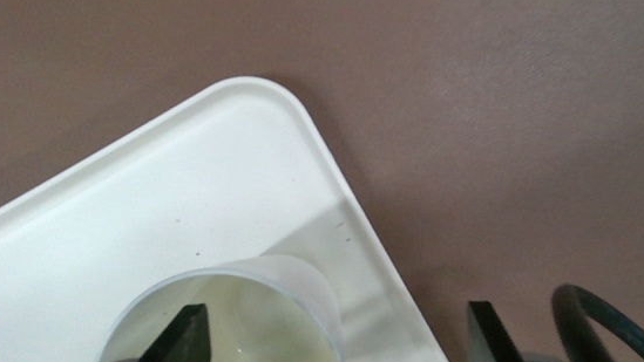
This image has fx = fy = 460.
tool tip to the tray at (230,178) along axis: 5.9 cm
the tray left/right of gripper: Left
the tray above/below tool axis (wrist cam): Up 3.7 cm
